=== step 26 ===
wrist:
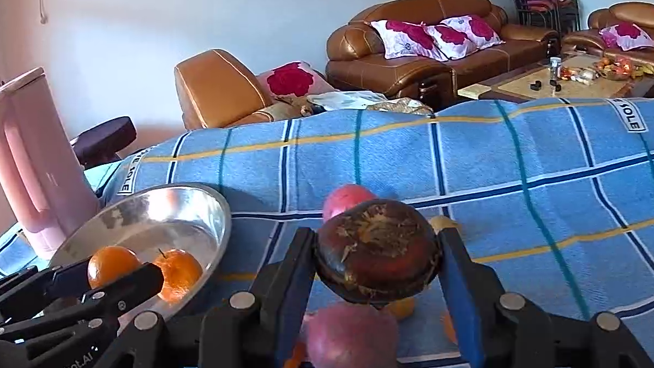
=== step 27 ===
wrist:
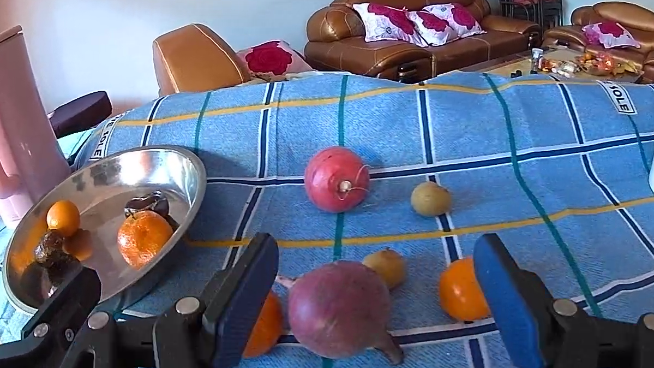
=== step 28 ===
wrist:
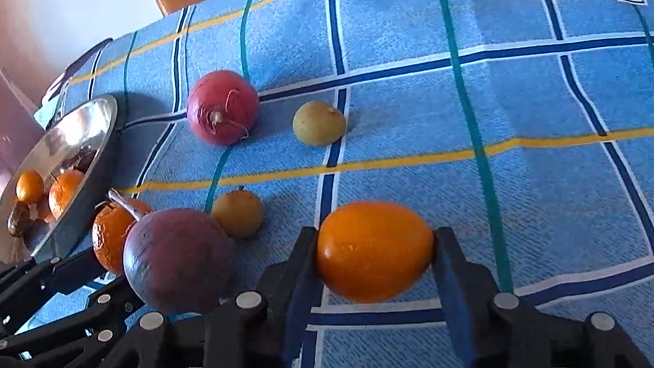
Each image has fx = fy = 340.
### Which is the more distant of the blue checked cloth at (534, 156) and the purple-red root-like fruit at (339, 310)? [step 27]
The blue checked cloth.

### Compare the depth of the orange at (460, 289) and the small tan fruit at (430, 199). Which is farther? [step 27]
The small tan fruit.

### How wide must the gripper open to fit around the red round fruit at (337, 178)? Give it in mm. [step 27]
50 mm.

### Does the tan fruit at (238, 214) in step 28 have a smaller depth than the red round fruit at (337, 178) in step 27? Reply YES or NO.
YES.

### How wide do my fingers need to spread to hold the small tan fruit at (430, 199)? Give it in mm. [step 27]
31 mm.

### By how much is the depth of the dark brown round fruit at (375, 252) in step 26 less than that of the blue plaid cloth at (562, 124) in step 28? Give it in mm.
72 mm.

